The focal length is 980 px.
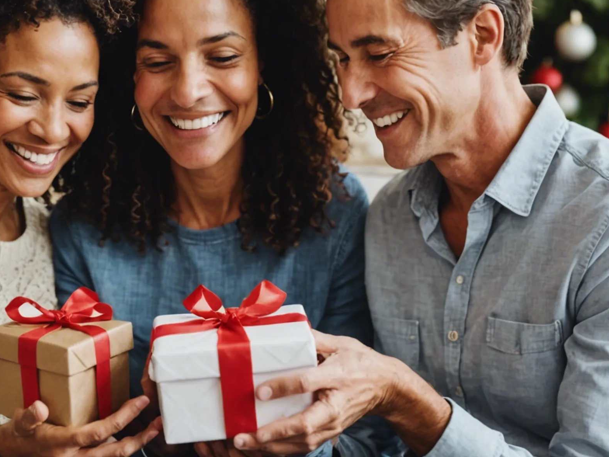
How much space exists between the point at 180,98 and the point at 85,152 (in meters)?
0.29

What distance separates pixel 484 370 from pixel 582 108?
7.71 ft

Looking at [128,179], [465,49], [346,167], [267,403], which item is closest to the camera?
[267,403]

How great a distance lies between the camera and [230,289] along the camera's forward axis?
1649 millimetres

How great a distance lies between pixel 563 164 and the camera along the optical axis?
1.42 metres

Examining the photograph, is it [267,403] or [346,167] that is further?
[346,167]

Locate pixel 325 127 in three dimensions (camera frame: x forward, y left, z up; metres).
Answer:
(1.75, -0.04, 0.18)

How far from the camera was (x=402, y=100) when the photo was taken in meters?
1.43

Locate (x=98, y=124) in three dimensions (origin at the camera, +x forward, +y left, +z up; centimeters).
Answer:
(168, 36, 18)

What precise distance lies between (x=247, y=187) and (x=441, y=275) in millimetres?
377

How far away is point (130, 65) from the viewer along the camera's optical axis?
164 centimetres

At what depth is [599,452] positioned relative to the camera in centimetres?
127

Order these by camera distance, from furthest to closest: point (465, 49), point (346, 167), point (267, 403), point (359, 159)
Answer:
1. point (359, 159)
2. point (346, 167)
3. point (465, 49)
4. point (267, 403)

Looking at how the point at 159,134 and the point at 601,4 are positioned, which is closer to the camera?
the point at 159,134

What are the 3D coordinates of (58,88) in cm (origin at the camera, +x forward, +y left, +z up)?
(144, 37, 21)

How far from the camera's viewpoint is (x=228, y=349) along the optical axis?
1.18m

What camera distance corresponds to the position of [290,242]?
164 centimetres

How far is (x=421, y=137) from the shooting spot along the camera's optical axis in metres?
1.44

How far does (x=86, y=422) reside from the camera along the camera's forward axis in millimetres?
1234

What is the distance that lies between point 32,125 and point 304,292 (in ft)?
1.72

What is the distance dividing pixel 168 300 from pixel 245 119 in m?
0.33

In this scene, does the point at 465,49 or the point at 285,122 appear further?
the point at 285,122

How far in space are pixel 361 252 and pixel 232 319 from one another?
0.49 metres
